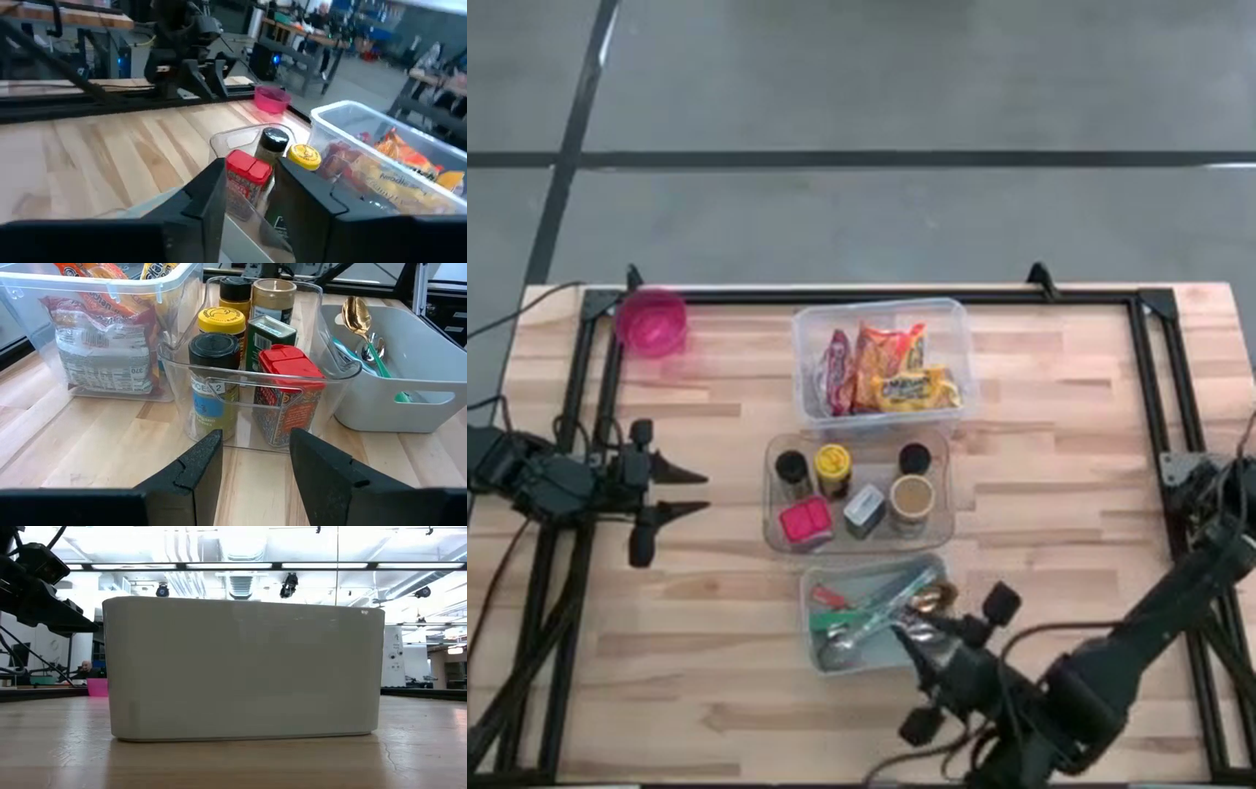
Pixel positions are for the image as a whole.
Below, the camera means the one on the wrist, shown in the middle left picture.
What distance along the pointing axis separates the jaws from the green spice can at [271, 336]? 17.2cm
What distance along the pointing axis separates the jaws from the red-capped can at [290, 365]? 11.6cm
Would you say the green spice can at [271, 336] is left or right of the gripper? Right
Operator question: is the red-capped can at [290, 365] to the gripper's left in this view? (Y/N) N
